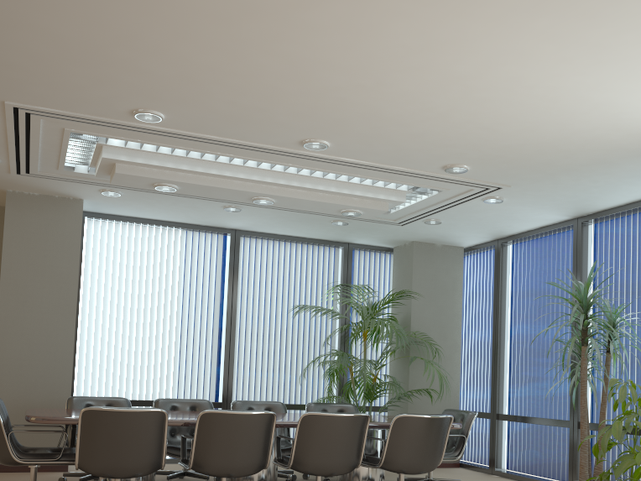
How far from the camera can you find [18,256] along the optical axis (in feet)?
26.9

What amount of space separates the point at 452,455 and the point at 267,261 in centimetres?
387

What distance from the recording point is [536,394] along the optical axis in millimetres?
8726

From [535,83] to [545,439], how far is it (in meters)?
5.12

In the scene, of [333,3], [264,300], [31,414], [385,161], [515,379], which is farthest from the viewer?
[264,300]

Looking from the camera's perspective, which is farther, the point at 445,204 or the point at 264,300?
the point at 264,300

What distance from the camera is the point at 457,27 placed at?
412 cm

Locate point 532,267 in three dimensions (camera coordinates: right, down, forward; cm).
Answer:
(263, 33, 915)

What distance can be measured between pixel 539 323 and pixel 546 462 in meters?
1.66

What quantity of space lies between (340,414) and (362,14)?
3261mm

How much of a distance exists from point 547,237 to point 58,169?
555 cm

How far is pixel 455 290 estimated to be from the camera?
10.2m

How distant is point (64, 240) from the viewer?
331 inches

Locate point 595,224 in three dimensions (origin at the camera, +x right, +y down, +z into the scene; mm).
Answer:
(3051, -176, 8207)

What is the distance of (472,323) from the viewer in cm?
1023

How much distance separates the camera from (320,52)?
4.52 meters

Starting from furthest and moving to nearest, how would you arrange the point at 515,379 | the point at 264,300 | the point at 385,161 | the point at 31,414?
1. the point at 264,300
2. the point at 515,379
3. the point at 385,161
4. the point at 31,414

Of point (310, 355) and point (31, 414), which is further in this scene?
point (310, 355)

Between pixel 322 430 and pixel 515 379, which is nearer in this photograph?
pixel 322 430

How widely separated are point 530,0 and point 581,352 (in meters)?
4.08

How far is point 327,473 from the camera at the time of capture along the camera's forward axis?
607cm

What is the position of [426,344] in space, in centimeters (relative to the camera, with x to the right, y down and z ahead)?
(141, 138, 972)

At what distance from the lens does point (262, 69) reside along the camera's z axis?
4798 millimetres
